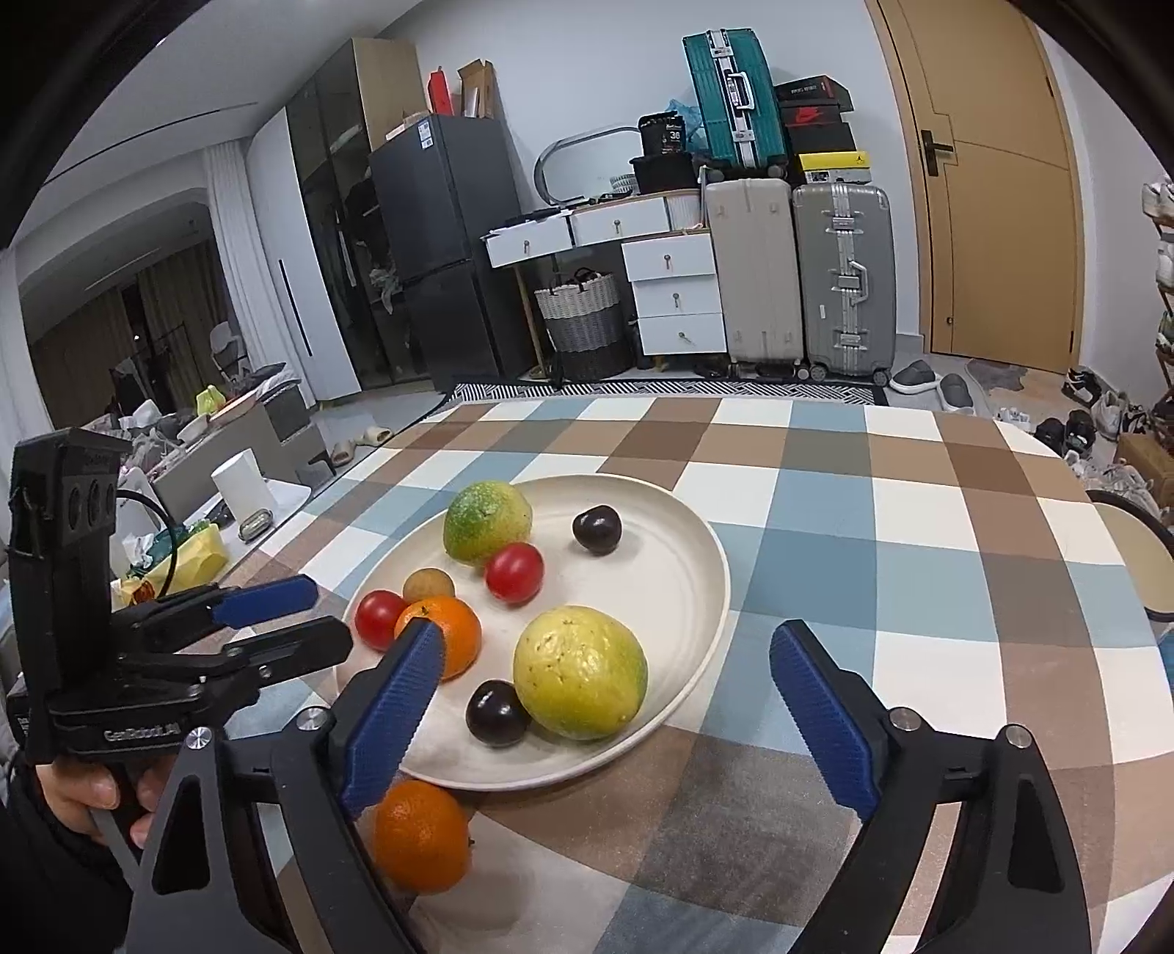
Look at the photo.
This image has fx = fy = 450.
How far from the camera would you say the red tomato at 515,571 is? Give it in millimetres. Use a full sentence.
The red tomato at 515,571 has a depth from the camera of 235 mm.
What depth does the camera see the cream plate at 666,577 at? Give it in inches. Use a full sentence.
Measured from the camera, the cream plate at 666,577 is 9.4 in away.
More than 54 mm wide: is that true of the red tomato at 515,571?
no
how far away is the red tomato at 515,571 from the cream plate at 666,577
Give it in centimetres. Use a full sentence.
The segment joining the cream plate at 666,577 and the red tomato at 515,571 has a length of 8.1 cm.
